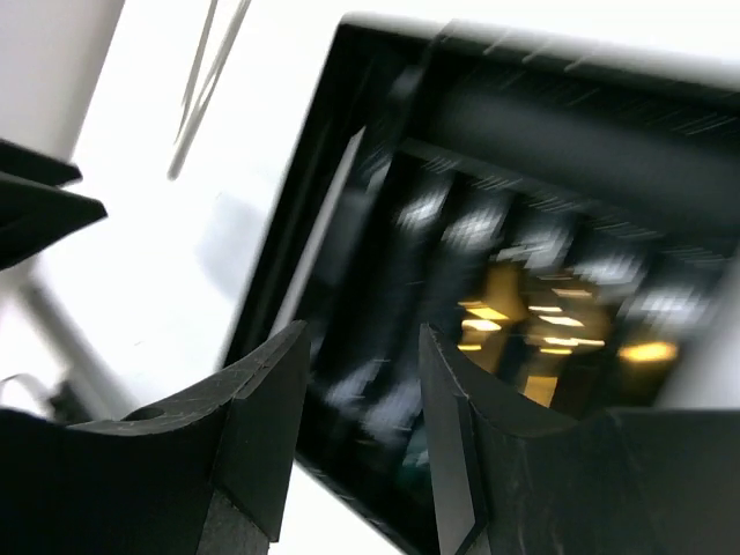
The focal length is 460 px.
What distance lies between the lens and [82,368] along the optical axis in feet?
1.874

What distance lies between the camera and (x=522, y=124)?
1.027 ft

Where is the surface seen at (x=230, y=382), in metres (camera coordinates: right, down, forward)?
(-0.031, 0.022, 0.093)

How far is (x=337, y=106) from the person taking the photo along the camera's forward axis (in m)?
0.369

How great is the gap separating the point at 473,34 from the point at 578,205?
12.7cm

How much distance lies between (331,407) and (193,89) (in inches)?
14.53

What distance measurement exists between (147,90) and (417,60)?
362mm

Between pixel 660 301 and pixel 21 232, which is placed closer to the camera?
pixel 660 301

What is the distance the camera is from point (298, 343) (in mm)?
130

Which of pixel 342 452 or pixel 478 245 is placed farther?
pixel 342 452

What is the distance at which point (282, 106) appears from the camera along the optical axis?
16.81 inches

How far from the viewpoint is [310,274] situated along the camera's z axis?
400 mm

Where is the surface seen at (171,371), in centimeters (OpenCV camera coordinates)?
(-22.8, 10.7, 49.4)

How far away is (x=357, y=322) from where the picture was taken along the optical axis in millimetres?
363

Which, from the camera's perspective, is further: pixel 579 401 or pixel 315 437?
pixel 315 437

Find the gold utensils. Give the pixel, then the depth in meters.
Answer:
(481, 325), 0.316 meters

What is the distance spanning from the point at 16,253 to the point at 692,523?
0.363 meters

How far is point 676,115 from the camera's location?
26.7 cm
